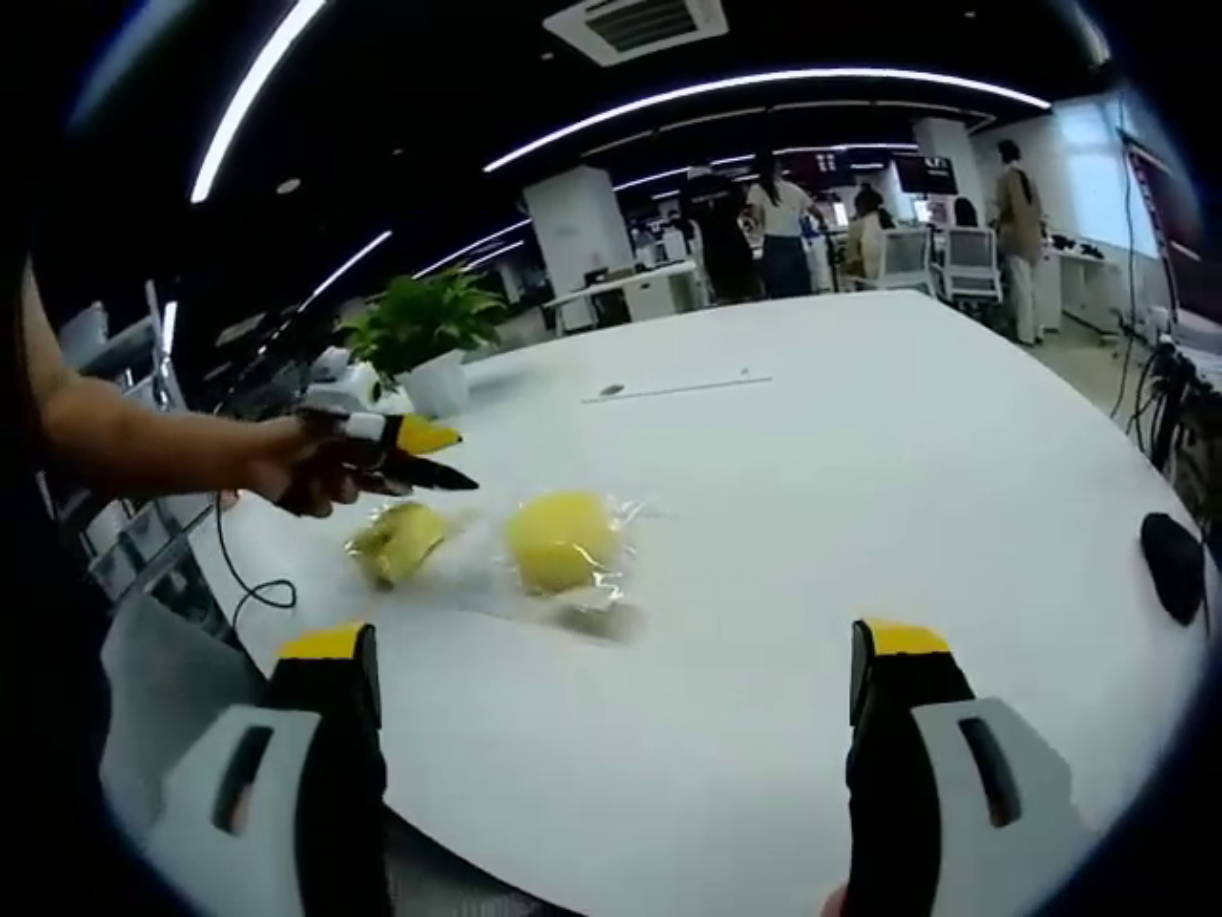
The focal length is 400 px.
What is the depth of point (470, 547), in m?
0.36
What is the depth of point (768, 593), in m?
0.23
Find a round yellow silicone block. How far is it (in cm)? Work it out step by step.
Location: (562, 535)
Edge pixels: (514, 557), (612, 525)
Size in the image = √((612 − 514)² + (557 − 525)²) = 103 px
Physical size ≈ 7.6 cm
Depth = focal length × physical size ÷ size in the image = 400 × 7.6 ÷ 103 = 29.5 cm
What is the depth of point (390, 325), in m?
0.72
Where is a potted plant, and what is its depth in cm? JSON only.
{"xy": [413, 335], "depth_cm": 73.9}
